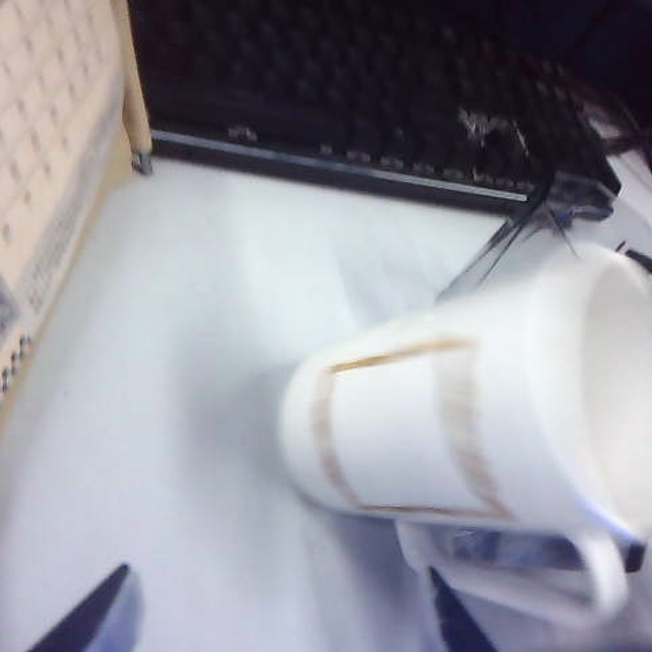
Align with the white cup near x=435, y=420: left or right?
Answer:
right
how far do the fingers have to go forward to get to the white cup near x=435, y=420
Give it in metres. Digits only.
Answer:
0.063
